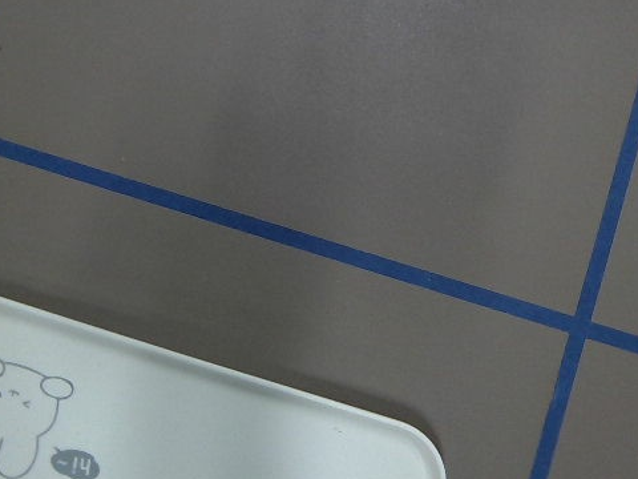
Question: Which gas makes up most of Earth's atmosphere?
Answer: Nitrogen

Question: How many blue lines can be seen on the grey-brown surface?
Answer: Two blue lines

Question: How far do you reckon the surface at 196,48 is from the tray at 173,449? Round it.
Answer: 24 centimeters

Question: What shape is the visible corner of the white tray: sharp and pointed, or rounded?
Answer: The visible corner of the tray is rounded.

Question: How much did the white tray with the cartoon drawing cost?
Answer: I can't tell the tray's price from the photo.

